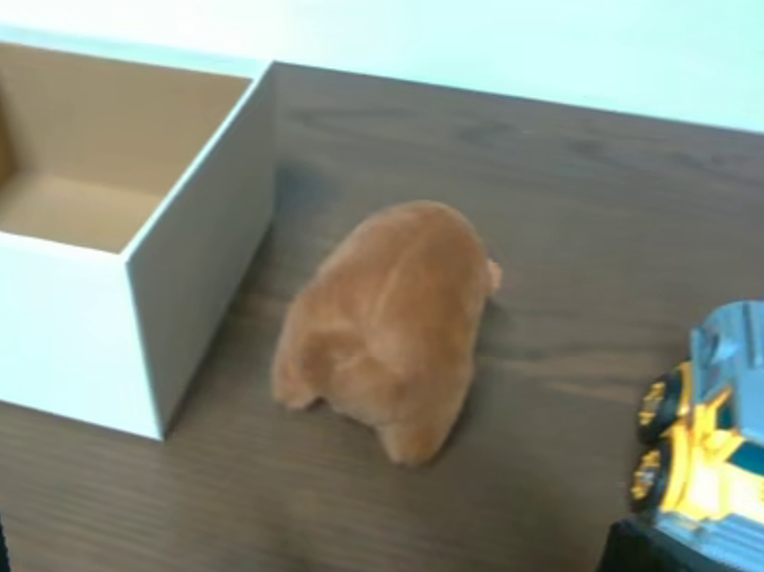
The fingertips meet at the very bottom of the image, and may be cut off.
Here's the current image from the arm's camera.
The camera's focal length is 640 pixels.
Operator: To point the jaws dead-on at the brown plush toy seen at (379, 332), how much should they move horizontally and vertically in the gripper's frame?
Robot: 0.030m to the right, then 0.030m down
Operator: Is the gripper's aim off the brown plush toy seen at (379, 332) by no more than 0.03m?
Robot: no
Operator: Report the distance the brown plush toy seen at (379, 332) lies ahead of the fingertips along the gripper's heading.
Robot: 0.149m
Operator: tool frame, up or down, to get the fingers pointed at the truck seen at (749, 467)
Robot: down
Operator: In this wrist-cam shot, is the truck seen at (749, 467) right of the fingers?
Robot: yes
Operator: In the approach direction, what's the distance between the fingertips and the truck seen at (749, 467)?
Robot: 0.114m
